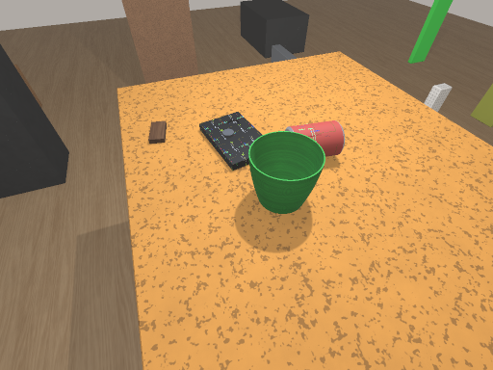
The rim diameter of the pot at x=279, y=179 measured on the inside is 120 mm.
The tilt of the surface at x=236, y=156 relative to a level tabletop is 1 deg.
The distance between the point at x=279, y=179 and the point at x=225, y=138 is 252 mm.
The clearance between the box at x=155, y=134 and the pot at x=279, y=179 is 252 mm.
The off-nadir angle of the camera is 43 deg.
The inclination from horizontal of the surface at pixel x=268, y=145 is 84 deg.
